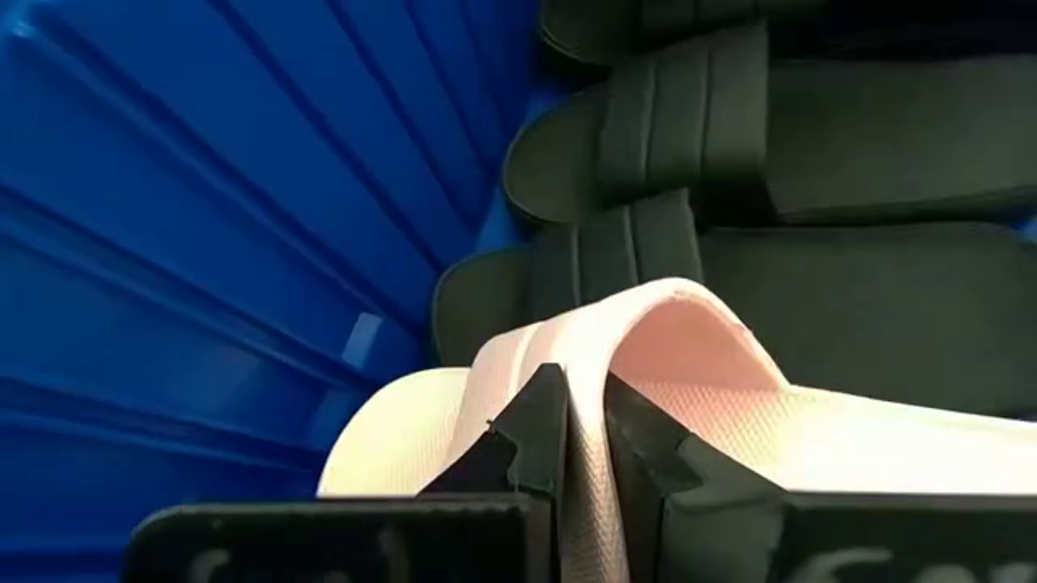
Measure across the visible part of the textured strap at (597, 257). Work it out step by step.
True size: about 6.3 cm
Opposite edges: (530, 274), (695, 233)
Size in the image = sqrt((695 - 530)^2 + (274 - 233)^2) = 170 px
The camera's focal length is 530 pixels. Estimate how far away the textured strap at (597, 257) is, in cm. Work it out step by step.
Distance from the camera = focal length * true size / size in the image = 530 * 6.3 / 170 = 19.6 cm
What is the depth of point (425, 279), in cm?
23.0
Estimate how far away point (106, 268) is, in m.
0.109
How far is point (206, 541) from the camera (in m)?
0.036
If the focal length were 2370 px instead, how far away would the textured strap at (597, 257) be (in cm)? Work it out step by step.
Distance from the camera = focal length * true size / size in the image = 2370 * 6.3 / 170 = 87.8 cm
